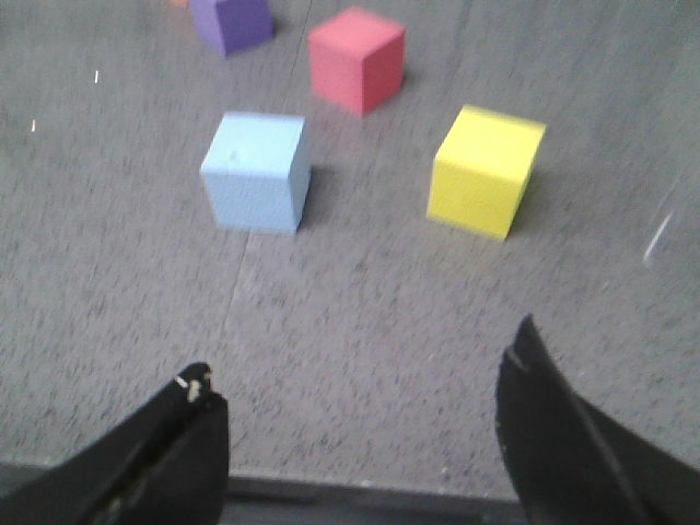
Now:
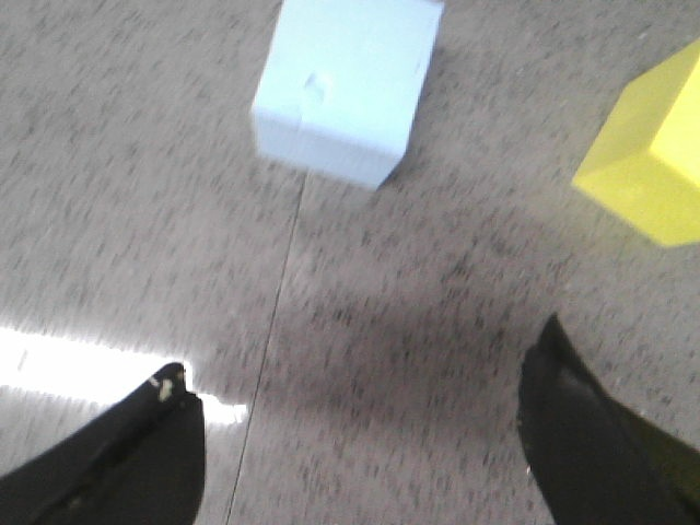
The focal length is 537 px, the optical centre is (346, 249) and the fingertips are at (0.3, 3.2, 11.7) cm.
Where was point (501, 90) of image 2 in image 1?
[371, 180]
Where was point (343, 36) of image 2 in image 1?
[251, 136]
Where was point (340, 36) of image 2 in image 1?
[249, 137]
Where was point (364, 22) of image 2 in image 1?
[262, 130]
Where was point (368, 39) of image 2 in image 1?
[264, 136]
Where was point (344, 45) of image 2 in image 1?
[251, 139]
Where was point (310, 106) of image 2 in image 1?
[233, 166]
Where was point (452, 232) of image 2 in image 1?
[351, 247]
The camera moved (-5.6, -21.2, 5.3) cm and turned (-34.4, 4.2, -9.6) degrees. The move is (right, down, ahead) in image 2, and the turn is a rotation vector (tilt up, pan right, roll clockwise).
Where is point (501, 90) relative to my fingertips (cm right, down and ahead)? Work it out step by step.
Same point in image 1: (371, 180)
Lens distortion: small
Corrected for the turn = (371, 180) rotated by (34.4, -4.2, 9.6) degrees = (381, -223)
Shift in y = -223 − 90 = -313 px
Pixels from centre = -223 − 249 = -472 px
Depth = (focal length × move down − pixels from centre × move ahead) / shift = (537 × (-21.2) − (-472) × 5.3) / (-313) = (-11384.4 − (-2501.6)) / (-313) = -8882.8 / (-313) = 28.4 cm
Right of the camera = (x − centre x) × depth / focal length = (501 − 346) × 28.4 / 537 = 8.2 cm
Down from the camera = (y − centre y) × depth / focal length = (90 − 249) × 28.4 / 537 = -8.4 cm
From the fingertips = (right, down, depth) − fingertips = (8.2, -8.4, 28.4) − (0.3, 3.2, 11.7) = (7.9, -11.6, 16.7) cm
Between the fingers? no
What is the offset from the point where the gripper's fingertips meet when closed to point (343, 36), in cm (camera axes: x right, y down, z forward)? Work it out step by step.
Same point in image 1: (251, 136)
Lens distortion: small
Corrected for the turn = (251, 136) rotated by (34.4, -4.2, 9.6) degrees = (223, -349)
Shift in y = -349 − 36 = -385 px
Pixels from centre = -349 − 249 = -598 px
Depth = (focal length × move down − pixels from centre × move ahead) / shift = (537 × (-21.2) − (-598) × 5.3) / (-385) = (-11384.4 − (-3169.4)) / (-385) = -8215 / (-385) = 21.3 cm
Right of the camera = (x − centre x) × depth / focal length = (343 − 346) × 21.3 / 537 = -0.1 cm
Down from the camera = (y − centre y) × depth / focal length = (36 − 249) × 21.3 / 537 = -8.4 cm
From the fingertips = (right, down, depth) − fingertips = (-0.1, -8.4, 21.3) − (0.3, 3.2, 11.7) = (-0.4, -11.6, 9.6) cm
Between the fingers? no
